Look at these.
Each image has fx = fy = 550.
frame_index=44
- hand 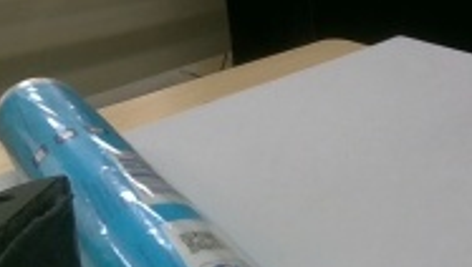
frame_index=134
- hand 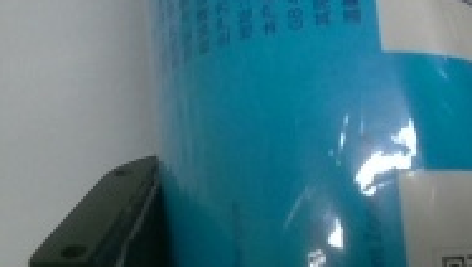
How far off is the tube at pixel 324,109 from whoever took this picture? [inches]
2.6

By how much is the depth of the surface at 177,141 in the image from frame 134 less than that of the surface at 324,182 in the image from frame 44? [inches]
10.8

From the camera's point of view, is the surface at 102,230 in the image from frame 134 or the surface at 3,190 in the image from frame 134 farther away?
surface at 3,190 in the image from frame 134

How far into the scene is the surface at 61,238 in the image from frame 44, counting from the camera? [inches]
3.3

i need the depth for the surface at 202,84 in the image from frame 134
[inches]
3.0

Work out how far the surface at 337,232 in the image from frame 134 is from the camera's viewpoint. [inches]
2.5

